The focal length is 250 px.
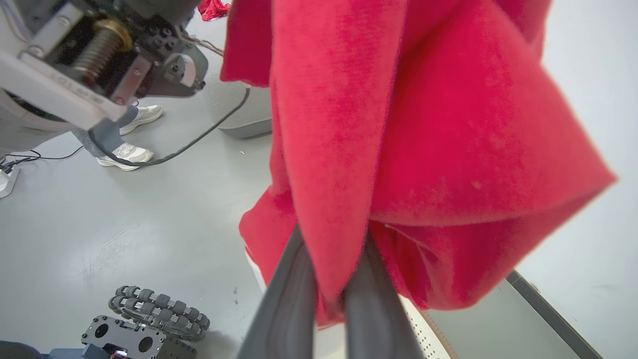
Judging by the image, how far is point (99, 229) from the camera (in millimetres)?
873

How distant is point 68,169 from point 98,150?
27.9 cm

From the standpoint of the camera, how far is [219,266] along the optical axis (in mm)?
745

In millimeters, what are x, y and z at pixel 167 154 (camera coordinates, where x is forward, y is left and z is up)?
(1145, 710, 106)

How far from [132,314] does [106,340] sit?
0.06m

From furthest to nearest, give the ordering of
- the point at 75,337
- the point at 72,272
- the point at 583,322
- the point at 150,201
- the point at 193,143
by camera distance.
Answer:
the point at 193,143 > the point at 150,201 > the point at 72,272 > the point at 75,337 > the point at 583,322

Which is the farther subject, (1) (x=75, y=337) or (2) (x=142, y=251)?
(2) (x=142, y=251)

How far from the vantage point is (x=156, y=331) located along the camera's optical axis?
432 mm

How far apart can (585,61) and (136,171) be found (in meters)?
1.51

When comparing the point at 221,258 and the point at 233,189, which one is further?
the point at 233,189

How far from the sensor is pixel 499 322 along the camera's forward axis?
0.59 metres

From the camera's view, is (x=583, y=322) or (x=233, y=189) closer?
(x=583, y=322)

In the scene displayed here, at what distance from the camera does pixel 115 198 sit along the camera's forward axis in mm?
998

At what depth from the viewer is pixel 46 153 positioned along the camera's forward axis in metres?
1.27

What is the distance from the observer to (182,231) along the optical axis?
0.85 m

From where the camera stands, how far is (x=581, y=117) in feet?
1.31

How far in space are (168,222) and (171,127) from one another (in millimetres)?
660

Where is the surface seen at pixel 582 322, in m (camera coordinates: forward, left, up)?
(0.467, -0.547, -0.302)

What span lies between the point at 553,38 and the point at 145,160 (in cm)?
142.4

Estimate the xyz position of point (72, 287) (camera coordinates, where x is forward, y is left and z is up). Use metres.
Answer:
(0.709, 0.754, -0.338)

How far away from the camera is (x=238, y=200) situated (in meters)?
0.96

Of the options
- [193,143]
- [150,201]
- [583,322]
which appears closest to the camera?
[583,322]

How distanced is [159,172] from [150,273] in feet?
1.78
